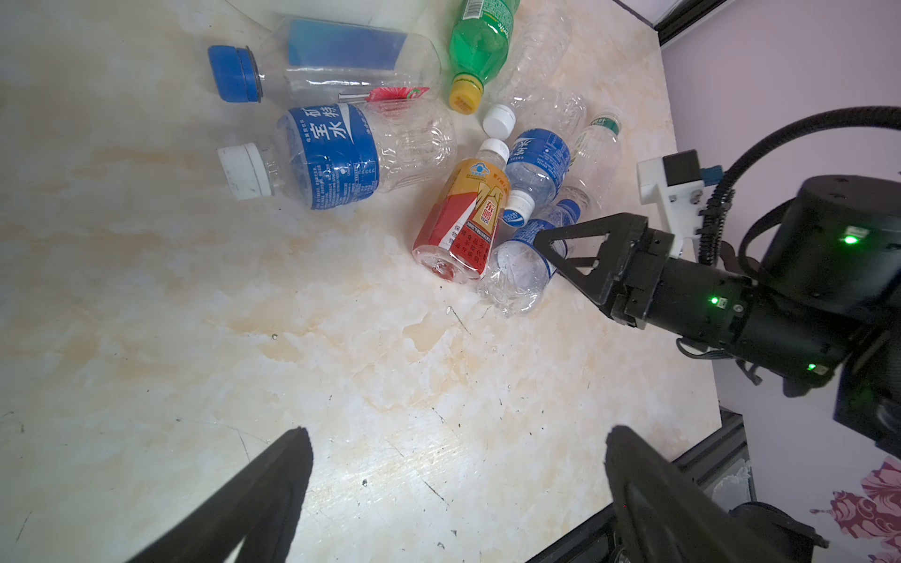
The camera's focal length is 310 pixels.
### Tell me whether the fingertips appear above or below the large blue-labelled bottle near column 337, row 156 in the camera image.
below

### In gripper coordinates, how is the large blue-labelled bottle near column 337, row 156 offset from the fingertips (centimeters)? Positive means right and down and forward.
-7.3, -5.7, 15.0

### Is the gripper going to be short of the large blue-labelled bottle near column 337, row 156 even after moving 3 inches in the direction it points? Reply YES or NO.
YES

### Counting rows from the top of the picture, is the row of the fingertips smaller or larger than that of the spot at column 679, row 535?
smaller

